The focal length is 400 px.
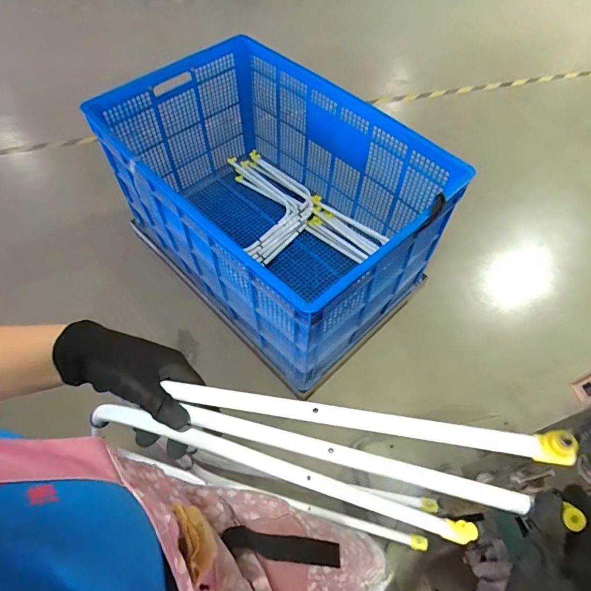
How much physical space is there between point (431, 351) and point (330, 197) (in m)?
0.836

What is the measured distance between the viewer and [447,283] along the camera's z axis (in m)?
1.804

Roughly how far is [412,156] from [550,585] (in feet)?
3.882

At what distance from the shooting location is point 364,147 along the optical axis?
143.5 cm

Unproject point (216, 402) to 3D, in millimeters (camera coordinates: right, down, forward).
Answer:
(-73, 99, 374)

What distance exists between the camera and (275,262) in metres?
1.635

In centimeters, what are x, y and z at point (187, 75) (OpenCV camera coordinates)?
(-39.2, -79.8, 146.2)

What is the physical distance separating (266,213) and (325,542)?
55.74 inches

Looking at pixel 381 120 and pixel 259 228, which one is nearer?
pixel 381 120

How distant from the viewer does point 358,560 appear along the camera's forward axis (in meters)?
0.671

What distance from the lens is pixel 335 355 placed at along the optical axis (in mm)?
1355

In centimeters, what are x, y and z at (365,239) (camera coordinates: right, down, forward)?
(30.0, -24.0, 172.1)

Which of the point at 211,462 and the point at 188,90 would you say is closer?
the point at 211,462

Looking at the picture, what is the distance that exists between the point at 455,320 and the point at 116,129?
1.566 metres

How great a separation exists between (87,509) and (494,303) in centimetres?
180.1

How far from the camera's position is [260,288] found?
104.3 cm

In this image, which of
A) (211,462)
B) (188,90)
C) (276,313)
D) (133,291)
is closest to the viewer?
(211,462)

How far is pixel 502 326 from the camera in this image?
5.747 ft

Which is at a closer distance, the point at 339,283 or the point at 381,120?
the point at 339,283

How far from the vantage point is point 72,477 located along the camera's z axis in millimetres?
215

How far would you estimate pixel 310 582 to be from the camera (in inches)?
23.14

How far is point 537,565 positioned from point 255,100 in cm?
175.4

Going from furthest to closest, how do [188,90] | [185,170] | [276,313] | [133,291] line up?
[133,291], [185,170], [188,90], [276,313]
